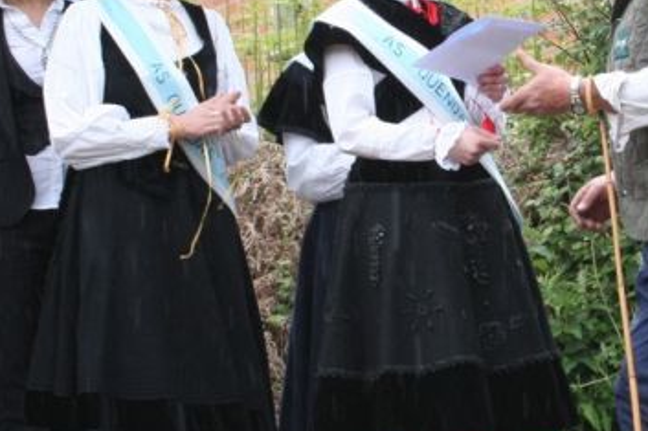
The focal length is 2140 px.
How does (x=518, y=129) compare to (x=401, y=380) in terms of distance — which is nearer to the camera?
(x=401, y=380)

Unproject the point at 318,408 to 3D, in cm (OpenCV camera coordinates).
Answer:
(-1, 50, 554)

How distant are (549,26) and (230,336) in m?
4.51

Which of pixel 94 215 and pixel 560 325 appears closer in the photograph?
pixel 94 215

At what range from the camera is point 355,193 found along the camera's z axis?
5.65m

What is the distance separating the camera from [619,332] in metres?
8.55

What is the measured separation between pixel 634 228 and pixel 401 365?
2.33ft

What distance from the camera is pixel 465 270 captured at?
220 inches

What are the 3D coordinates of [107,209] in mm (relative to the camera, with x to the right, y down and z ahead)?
(-579, -15, 5758)

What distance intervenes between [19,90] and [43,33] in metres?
0.18

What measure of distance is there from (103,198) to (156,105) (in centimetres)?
29

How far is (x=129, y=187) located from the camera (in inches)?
228

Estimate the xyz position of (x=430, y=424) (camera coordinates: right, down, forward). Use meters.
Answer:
(0.27, 0.53, 5.43)

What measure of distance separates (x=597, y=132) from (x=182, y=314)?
3407 millimetres

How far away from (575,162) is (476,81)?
11.4 feet

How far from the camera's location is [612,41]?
214 inches

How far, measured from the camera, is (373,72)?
18.6 ft

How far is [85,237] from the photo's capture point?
5745mm

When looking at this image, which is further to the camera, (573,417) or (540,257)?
(540,257)

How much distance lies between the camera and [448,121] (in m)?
5.60

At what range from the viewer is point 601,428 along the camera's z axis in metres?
8.24
